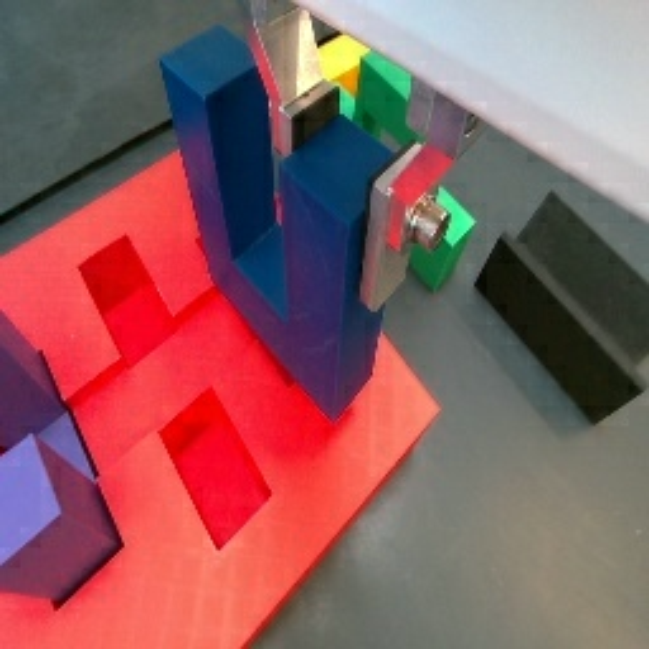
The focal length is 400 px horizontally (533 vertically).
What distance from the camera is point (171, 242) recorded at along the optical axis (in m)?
0.266

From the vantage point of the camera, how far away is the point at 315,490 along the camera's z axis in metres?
0.211

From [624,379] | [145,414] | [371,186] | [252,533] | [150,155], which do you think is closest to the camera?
[371,186]

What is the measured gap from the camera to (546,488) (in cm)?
27.5

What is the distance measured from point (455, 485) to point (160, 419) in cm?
19.4

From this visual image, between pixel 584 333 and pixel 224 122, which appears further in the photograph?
pixel 584 333

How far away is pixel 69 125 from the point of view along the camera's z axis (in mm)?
339

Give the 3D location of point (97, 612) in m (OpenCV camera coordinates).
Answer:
(-0.102, 0.099, 0.182)

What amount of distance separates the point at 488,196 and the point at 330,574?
294mm

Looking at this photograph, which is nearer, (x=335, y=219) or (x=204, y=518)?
(x=335, y=219)

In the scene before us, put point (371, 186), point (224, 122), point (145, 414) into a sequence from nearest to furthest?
1. point (371, 186)
2. point (224, 122)
3. point (145, 414)

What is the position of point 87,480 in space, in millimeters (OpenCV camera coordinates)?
(-115, 58, 197)

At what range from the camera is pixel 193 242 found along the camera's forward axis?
0.267 meters

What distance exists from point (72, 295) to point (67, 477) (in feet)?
0.353

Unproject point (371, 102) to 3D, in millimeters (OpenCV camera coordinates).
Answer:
(41, -127, 297)

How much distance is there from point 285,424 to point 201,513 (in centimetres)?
7.2

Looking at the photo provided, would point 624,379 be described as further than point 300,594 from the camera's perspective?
Yes

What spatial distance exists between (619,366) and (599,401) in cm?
3.2

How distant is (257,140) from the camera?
175 mm

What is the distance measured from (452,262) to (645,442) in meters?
0.172

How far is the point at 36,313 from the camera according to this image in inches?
9.39

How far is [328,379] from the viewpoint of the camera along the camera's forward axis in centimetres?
17.4

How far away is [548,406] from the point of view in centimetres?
29.9
